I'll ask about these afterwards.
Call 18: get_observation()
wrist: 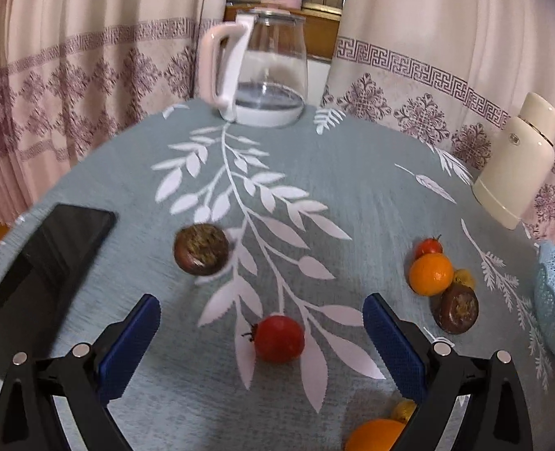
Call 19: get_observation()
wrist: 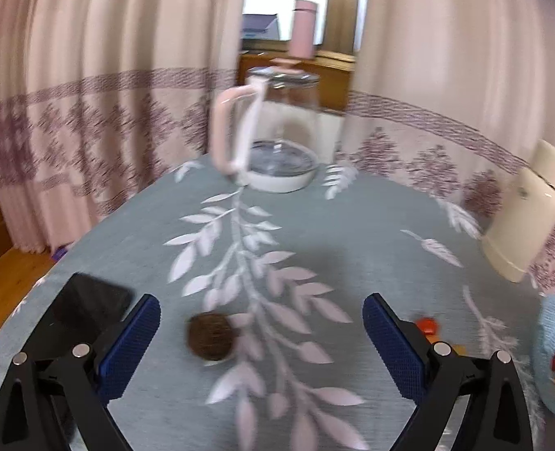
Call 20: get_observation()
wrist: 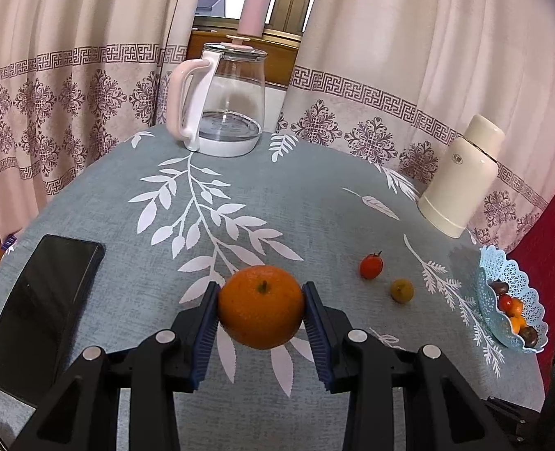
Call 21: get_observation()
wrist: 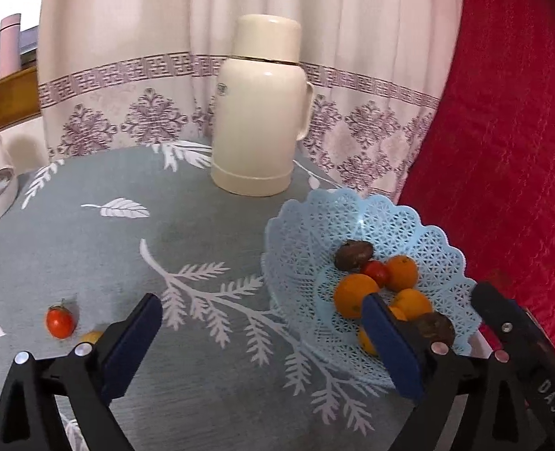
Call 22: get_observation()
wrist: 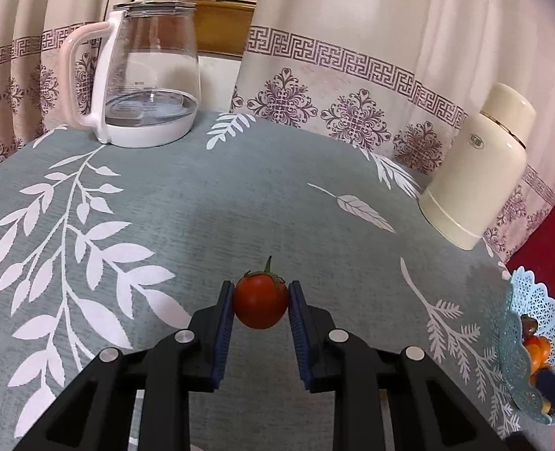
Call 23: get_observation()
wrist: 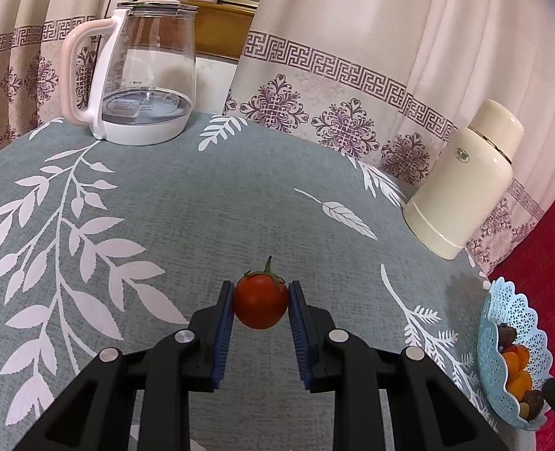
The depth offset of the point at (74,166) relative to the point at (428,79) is -0.22 metres.
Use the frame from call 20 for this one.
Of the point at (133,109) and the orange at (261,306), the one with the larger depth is the point at (133,109).
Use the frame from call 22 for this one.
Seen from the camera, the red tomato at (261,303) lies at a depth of 0.11 metres.
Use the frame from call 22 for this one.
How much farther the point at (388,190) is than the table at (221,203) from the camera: 0.13 metres.
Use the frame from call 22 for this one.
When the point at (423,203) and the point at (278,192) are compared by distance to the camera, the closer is the point at (278,192).
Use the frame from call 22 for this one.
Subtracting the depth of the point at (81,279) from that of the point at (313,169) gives 0.19 metres.
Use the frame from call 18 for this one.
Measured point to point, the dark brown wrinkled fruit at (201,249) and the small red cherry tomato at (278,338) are 0.08 metres apart.
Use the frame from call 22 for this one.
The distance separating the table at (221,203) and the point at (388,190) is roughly 0.26 metres.
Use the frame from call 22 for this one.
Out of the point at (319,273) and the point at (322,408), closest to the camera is the point at (322,408).
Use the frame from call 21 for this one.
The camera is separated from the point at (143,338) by 0.08 metres.
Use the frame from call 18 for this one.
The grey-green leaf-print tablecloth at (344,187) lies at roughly 0.28 metres from the camera.
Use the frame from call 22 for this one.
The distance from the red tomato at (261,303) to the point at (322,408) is 0.08 metres.
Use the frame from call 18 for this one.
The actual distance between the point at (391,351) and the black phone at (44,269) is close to 0.22 metres.
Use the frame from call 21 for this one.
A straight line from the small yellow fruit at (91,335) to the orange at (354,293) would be 0.21 metres long.
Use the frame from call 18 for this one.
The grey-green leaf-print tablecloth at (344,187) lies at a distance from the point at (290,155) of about 0.08 metres.
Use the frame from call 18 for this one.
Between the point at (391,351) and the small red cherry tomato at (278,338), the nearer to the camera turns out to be the point at (391,351).
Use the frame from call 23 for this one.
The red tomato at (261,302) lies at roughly 0.11 metres from the camera.
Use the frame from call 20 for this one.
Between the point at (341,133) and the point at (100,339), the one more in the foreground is the point at (100,339).
